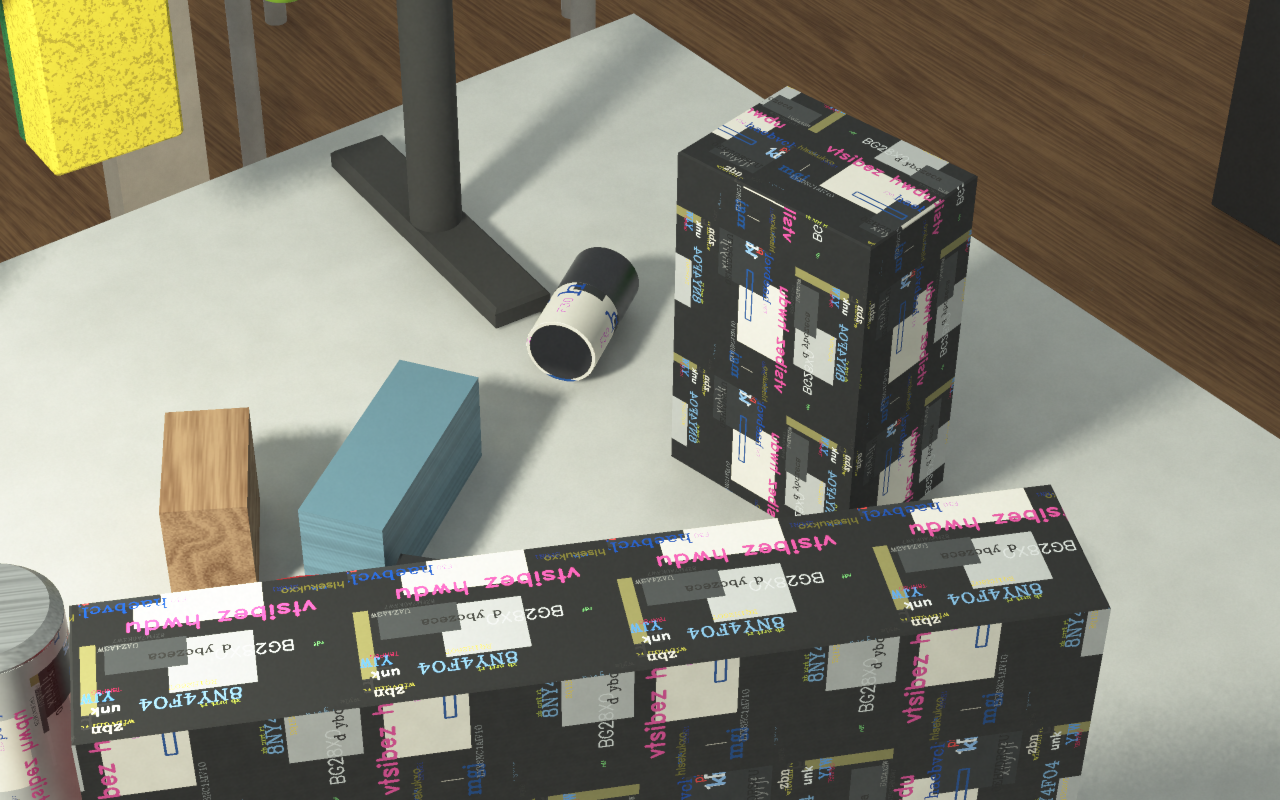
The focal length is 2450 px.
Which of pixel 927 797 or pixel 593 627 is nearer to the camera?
pixel 593 627

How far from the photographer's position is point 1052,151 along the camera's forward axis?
2.92 meters

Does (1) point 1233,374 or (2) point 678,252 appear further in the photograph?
(1) point 1233,374

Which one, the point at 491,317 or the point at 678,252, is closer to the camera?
the point at 678,252

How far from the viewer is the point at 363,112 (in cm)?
297.6

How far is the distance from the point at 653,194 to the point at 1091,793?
426mm

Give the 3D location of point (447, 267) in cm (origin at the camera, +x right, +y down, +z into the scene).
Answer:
(-9.1, -6.3, 115.7)

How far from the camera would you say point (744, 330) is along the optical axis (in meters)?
0.99

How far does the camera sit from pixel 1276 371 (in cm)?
260.0

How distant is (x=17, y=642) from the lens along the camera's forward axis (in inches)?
31.04

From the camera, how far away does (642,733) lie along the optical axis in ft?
2.34

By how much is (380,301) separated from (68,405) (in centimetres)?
15.4

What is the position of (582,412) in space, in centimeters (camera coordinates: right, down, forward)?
(-2.6, 0.6, 109.1)

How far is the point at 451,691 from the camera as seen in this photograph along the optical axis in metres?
0.69

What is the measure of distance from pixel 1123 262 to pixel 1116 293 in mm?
61

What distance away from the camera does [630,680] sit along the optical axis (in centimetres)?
69.8

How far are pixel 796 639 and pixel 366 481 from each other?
1.061ft

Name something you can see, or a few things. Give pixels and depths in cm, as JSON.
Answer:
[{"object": "block", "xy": [394, 472], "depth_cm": 99.1}, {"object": "battery", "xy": [583, 314], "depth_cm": 109.5}]
